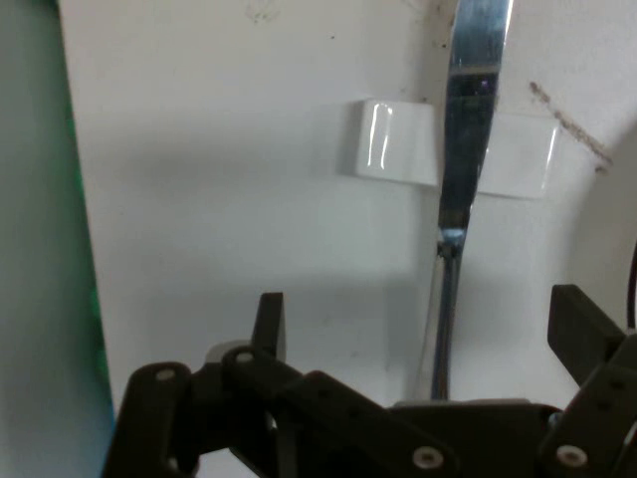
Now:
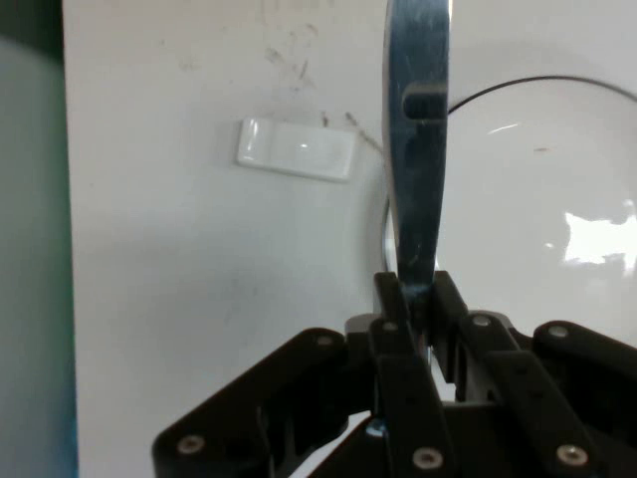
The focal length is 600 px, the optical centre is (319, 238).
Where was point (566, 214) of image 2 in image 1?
out of view
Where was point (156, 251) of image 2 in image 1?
[229, 308]
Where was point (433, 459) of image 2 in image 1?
on the gripper
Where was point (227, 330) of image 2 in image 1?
hidden
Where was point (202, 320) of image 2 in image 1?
hidden
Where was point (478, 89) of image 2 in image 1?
out of view
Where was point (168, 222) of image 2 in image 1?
[245, 265]
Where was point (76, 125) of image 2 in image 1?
[88, 121]
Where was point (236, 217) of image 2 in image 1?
[351, 255]
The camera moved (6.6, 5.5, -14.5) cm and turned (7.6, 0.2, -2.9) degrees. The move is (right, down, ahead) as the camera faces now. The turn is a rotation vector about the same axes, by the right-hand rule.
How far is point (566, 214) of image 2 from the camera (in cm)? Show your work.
In image 1: out of view, so can't triangulate
Depth by eye ≈ 37.8 cm
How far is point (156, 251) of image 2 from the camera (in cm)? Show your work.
In image 1: (229, 308)
Lens distortion: small
Corrected for the turn = (229, 308) rotated by (-7.6, -0.2, 2.9) degrees = (219, 386)
Parallax in y = 386 - 251 = 135 px
Pixels from centre = 386 - 238 = 148 px
Depth = (focal length * move down - pixels from centre * move ahead) / parallax = (600 * 5.5 - 148 * (-14.5)) / 135 = (3300 - (-2146)) / 135 = 5446 / 135 = 40.3 cm
